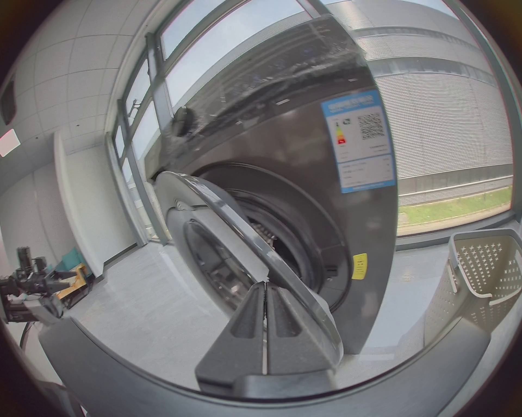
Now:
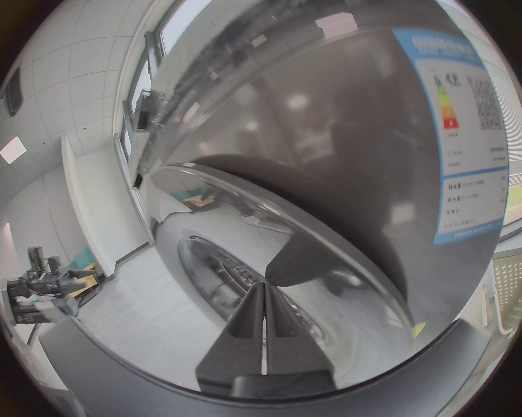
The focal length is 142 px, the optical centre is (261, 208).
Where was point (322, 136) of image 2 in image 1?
[301, 142]
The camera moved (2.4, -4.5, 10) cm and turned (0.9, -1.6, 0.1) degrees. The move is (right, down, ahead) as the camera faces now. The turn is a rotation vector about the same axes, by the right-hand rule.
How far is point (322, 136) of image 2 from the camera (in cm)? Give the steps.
Match in image 1: (301, 142)
Lens distortion: too large to triangulate
Depth by eye ≈ 5.5 cm
